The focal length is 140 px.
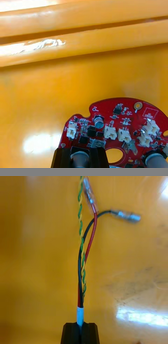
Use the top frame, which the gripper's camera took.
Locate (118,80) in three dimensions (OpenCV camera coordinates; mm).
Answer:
(43, -5, 172)

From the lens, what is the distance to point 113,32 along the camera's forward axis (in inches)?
3.71

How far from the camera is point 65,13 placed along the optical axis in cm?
8.9

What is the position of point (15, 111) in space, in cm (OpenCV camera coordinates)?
(-8.9, 3.6, 17.6)

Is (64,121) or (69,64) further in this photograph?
(64,121)

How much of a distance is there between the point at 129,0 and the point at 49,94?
12.9cm

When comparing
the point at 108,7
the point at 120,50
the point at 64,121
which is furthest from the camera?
the point at 64,121

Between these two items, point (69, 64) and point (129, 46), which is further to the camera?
point (69, 64)

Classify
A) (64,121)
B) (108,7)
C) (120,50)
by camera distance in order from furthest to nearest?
(64,121) > (120,50) > (108,7)

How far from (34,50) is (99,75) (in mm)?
92

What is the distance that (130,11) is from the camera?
91 mm

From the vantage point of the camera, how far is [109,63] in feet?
0.54

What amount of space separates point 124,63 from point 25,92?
12.7 centimetres

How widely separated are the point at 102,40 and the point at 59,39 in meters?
0.03

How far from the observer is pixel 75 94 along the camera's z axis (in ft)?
0.57

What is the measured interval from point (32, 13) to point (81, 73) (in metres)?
0.09

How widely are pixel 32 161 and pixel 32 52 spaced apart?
0.18 m

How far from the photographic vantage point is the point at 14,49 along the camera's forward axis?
0.09 metres

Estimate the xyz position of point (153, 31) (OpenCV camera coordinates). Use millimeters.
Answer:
(47, -36, 95)

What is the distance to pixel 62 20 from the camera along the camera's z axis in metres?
0.09

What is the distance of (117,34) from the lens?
0.10 m

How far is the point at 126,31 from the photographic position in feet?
0.31

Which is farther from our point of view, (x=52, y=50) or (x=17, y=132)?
(x=17, y=132)
